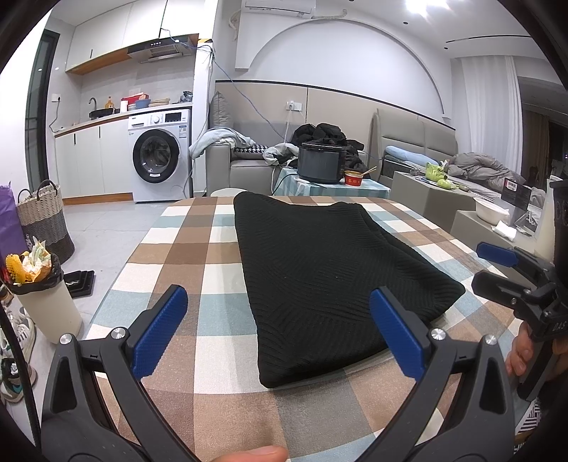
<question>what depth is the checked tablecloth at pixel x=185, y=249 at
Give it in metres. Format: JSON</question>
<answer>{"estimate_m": 0.37}</answer>
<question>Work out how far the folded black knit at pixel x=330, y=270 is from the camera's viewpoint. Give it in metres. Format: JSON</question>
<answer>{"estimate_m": 0.29}</answer>
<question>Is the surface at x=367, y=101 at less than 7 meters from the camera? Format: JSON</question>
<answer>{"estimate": true}</answer>
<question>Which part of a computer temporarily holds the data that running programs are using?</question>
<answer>RAM (main memory)</answer>
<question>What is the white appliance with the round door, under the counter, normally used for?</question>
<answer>Washing clothes</answer>
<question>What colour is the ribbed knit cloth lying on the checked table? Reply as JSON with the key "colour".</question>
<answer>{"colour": "black"}</answer>
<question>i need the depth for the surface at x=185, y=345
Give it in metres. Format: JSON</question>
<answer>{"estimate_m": 0.19}</answer>
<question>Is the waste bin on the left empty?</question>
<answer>No, there is rubbish sticking out of the top of it.</answer>
